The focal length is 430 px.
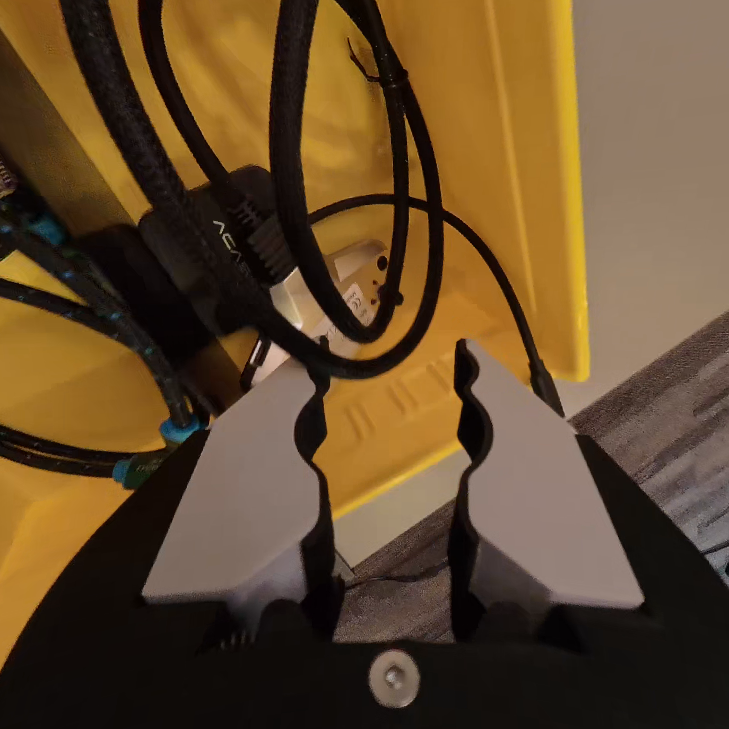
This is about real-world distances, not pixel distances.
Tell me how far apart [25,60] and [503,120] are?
0.169 metres

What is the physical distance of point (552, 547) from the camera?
65 millimetres

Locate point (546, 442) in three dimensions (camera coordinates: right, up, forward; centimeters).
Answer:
(3.9, -1.7, 8.7)

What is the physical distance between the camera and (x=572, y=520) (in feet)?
0.228

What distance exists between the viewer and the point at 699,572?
0.060 metres

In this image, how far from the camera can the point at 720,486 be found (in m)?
1.999

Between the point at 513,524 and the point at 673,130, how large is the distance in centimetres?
30.0

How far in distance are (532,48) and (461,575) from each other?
0.141 m

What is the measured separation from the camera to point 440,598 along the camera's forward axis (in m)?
1.675

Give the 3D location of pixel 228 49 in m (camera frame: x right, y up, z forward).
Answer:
(-0.052, 0.124, 0.180)

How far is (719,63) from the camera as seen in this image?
0.801 feet

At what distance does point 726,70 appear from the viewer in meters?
0.248

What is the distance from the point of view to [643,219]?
27.9 centimetres

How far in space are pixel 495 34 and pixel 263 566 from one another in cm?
16.0

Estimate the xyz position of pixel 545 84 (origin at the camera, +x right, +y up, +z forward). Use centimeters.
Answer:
(5.4, 8.2, 12.7)

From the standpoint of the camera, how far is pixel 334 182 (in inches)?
8.38
